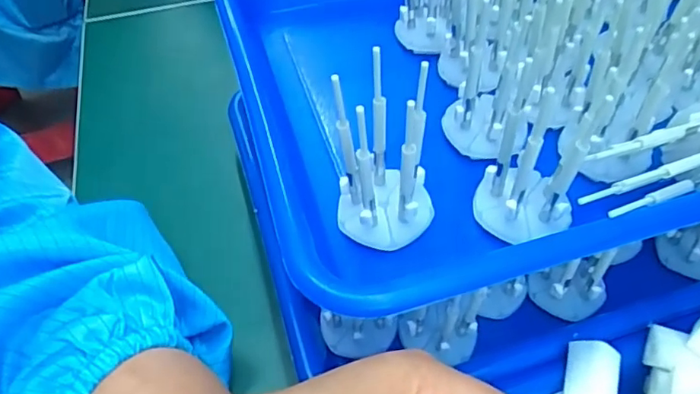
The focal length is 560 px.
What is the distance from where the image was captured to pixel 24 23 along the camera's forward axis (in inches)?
42.48

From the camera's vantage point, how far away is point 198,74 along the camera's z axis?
0.578 m

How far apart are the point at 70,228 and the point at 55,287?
0.096 ft

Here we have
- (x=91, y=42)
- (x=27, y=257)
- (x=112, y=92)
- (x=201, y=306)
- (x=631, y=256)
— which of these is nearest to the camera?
(x=27, y=257)

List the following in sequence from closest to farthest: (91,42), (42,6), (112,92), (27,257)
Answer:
(27,257), (91,42), (112,92), (42,6)

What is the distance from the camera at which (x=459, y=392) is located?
0.516 ft

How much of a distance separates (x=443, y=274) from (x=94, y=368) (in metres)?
0.130

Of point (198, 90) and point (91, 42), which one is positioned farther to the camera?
point (198, 90)

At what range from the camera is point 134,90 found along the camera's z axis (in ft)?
1.951

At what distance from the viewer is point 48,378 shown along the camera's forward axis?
19.9cm

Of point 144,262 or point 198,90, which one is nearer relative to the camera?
point 144,262

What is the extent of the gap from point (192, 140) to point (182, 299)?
1.393ft

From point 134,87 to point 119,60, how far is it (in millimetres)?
38

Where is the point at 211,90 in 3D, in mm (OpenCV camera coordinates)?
(-149, -114, 595)

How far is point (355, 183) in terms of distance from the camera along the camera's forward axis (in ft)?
0.729

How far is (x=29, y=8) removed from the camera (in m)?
1.058

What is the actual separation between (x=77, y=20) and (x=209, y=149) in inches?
25.46

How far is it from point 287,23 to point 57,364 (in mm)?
236

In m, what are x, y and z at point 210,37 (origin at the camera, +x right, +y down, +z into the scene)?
(-0.135, -0.154, 0.538)

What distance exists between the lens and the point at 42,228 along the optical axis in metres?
0.230

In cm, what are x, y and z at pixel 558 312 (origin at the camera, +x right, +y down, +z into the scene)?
(10.9, 6.0, 28.9)

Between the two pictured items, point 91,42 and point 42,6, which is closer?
point 91,42

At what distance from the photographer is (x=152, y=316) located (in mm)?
225
